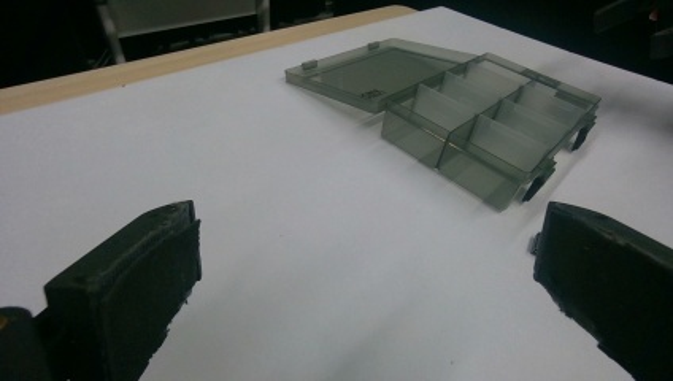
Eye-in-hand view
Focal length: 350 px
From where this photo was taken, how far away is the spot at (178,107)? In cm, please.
33.3 centimeters
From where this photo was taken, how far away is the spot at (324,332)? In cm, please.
19.3 centimeters
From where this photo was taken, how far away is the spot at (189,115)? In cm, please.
32.5 centimeters
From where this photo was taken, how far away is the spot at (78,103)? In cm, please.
32.1 centimeters
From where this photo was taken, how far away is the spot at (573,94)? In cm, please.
36.2 centimeters
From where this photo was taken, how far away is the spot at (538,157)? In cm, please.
27.4 centimeters
